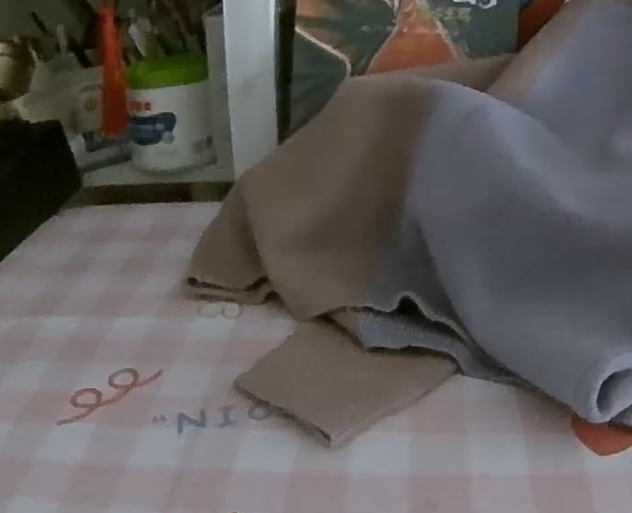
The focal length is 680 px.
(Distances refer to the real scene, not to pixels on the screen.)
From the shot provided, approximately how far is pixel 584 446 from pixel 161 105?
47.5 cm

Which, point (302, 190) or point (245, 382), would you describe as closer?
point (245, 382)

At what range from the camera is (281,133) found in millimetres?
543

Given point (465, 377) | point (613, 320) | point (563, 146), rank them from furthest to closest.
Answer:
1. point (563, 146)
2. point (465, 377)
3. point (613, 320)

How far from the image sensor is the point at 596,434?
293 millimetres

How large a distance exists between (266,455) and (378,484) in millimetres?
54

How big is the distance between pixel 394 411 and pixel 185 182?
0.386 m

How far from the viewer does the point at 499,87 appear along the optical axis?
439 mm

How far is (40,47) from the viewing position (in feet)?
2.446

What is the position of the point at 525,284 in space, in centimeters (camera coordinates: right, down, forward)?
(10.3, 1.3, 32.7)

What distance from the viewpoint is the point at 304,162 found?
435mm

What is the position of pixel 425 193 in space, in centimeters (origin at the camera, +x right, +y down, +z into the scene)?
(5.9, -3.5, 37.1)

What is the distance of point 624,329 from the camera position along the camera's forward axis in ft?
0.947

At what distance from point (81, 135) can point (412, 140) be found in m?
0.434

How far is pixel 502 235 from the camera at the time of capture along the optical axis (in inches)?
13.12

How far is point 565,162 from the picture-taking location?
13.64 inches

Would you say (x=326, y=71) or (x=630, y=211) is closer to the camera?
(x=630, y=211)

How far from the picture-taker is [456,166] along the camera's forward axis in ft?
1.173

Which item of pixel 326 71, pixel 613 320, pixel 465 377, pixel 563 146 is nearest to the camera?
pixel 613 320

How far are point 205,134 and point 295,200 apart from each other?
0.240 m

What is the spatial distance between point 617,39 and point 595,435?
281mm

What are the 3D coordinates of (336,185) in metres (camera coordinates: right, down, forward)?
(0.011, -0.042, 0.407)

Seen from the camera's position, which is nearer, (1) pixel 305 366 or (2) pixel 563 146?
(1) pixel 305 366
